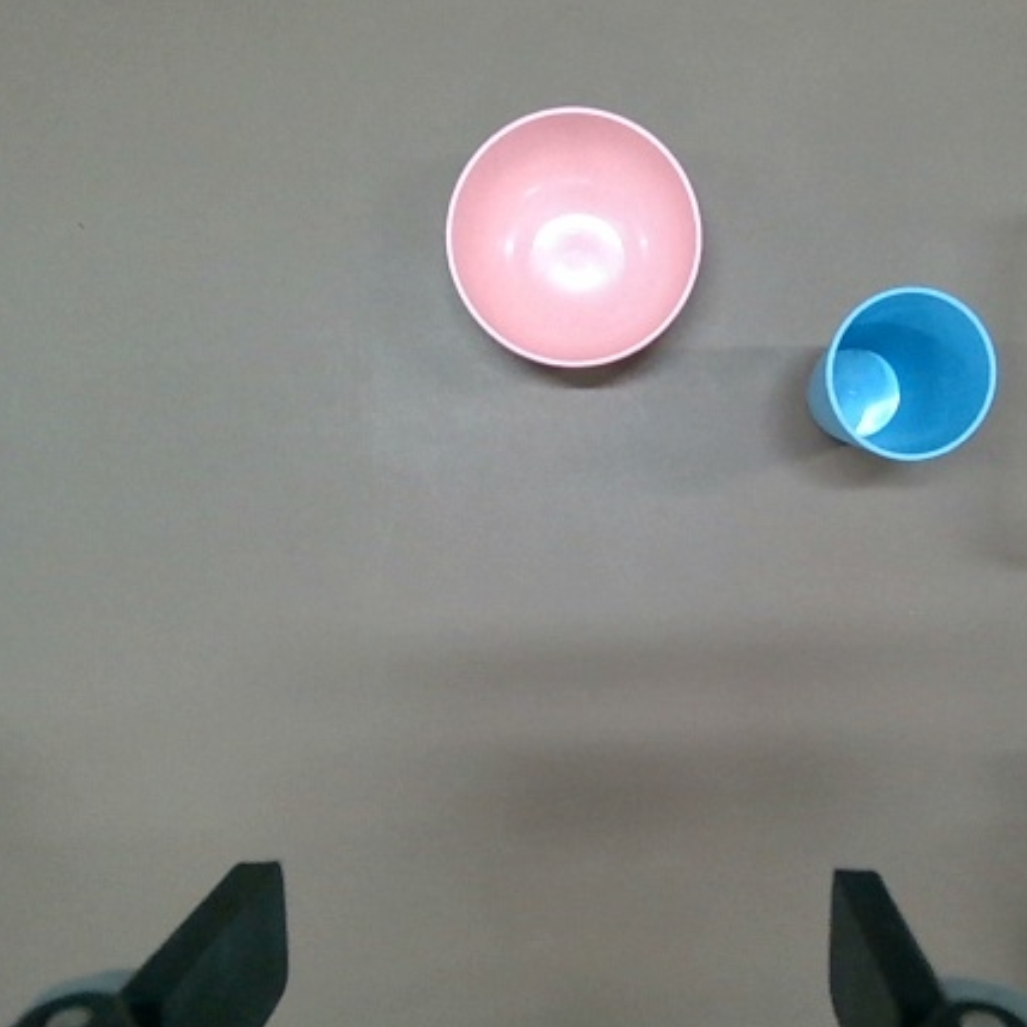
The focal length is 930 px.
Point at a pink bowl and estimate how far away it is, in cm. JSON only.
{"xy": [577, 217], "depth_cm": 52.7}
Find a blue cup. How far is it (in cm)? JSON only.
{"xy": [901, 389], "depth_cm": 54.5}
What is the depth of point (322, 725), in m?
0.56
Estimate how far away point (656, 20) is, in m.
0.54
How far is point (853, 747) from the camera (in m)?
0.57
